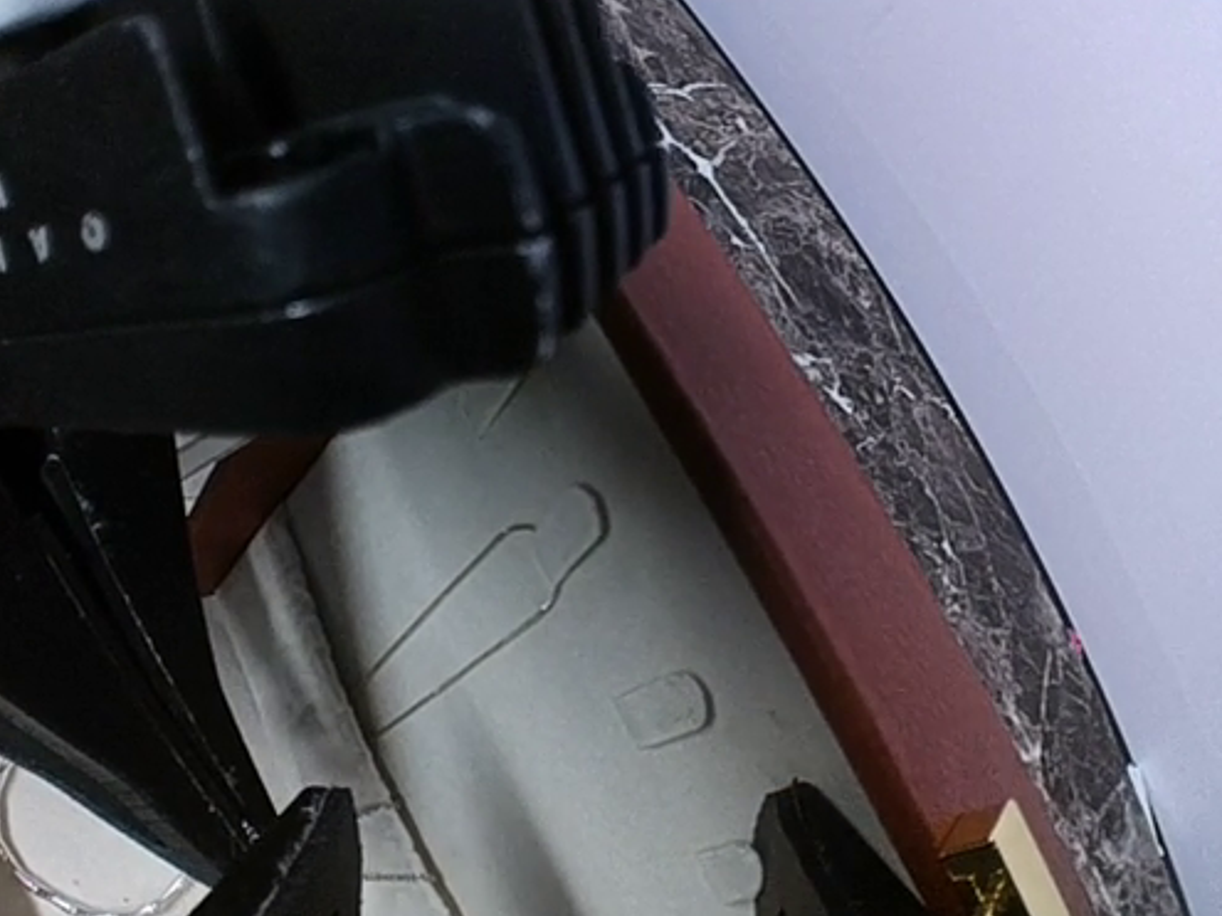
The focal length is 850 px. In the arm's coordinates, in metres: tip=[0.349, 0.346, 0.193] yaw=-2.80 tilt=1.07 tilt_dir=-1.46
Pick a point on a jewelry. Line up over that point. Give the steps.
Jewelry: at (70, 904)
Going straight down, the gripper lands at: (410, 850)
Offset right in the picture ≈ -0.082 m
Offset up in the picture ≈ -0.028 m
Picture right, in the arm's axes = (cos(yaw), sin(yaw)) = (cos(-2.80), sin(-2.80)) = (-0.942, -0.335)
Picture up, in the arm's axes = (-sin(yaw), cos(yaw)) = (0.335, -0.942)
Move = offset right × picture right + offset up × picture up = -0.082 × (-0.942, -0.335) + (-0.028) × (0.335, -0.942) = (0.068, 0.054) m
Goal = tip + move = (0.349, 0.346) + (0.068, 0.054) = (0.417, 0.400) m
Distance to move = √(0.068² + 0.054²) = 0.087 m
Lined up before moving (within 0.02 m)? 0.087 ≥ 0.02, so no
